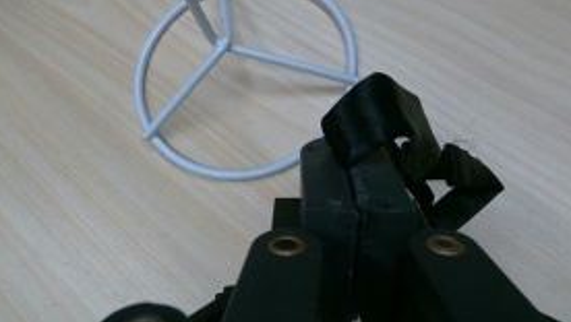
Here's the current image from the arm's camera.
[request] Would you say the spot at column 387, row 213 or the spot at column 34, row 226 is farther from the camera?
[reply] spot at column 34, row 226
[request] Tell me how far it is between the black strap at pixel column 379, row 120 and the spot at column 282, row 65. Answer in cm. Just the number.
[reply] 16.5
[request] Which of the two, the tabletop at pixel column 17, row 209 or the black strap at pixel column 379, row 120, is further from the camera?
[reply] tabletop
